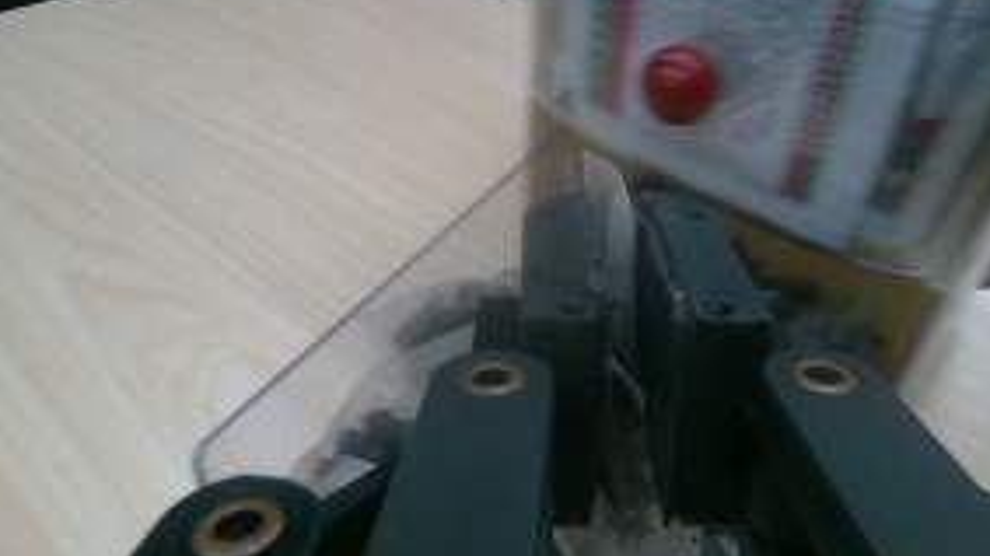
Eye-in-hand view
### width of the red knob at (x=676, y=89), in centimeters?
around 1.6 centimeters

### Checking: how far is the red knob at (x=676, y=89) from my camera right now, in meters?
around 0.159 meters

